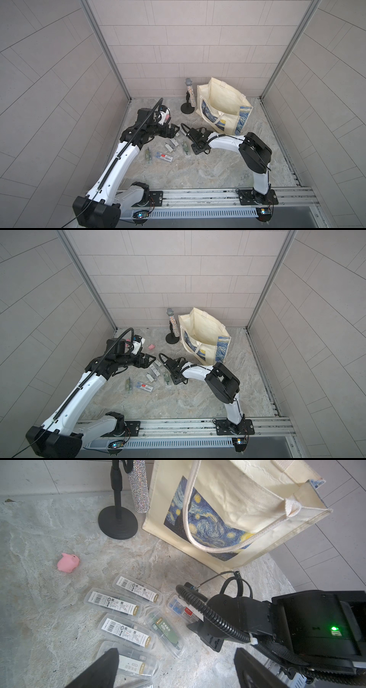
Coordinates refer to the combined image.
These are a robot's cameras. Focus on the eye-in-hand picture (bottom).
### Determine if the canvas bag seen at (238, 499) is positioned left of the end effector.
No

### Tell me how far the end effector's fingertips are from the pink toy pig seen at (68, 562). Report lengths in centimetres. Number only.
33.3

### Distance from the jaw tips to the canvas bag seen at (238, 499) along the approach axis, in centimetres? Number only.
19.6

